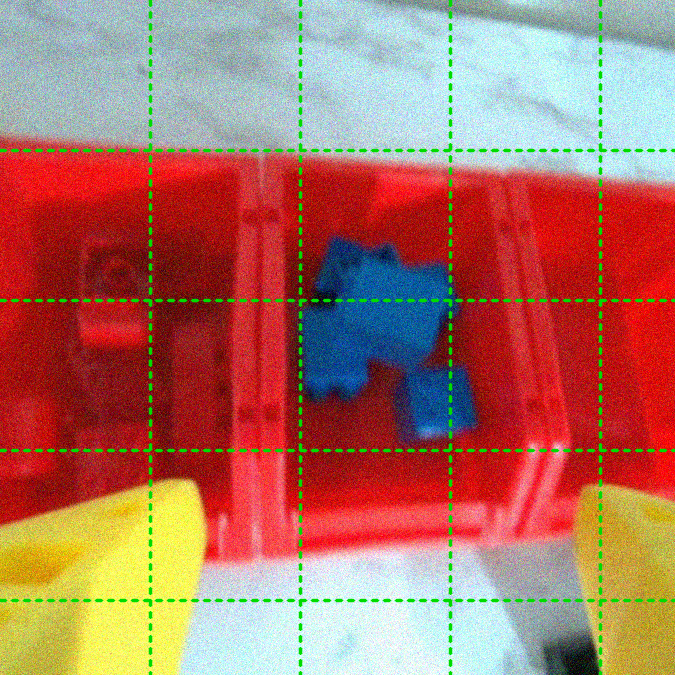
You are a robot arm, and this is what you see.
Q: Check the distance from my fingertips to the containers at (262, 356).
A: Around 143 millimeters
